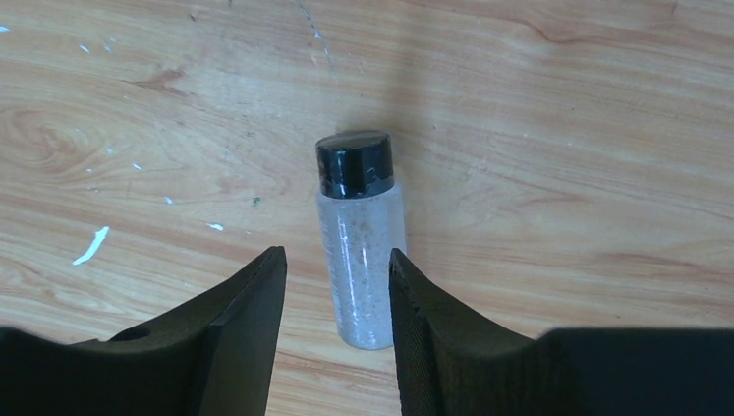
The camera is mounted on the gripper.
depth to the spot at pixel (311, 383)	240 millimetres.
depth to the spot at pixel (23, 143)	193 millimetres.
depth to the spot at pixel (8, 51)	177 millimetres.
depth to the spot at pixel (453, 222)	196 millimetres.
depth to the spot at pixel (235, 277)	111 millimetres.
